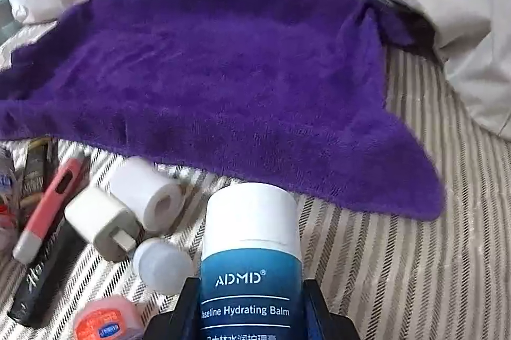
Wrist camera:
(1) how long the white roll at pixel x=148, y=192 in real life
Solution: 4 centimetres or so.
(2) Estimate the distance between the camera and the white roll at pixel x=148, y=192.
Solution: It's roughly 15 centimetres from the lens.
(3) Calculate the distance from the blue label at pixel x=252, y=309 to the white roll at pixel x=148, y=192.
Solution: Close to 9 centimetres.
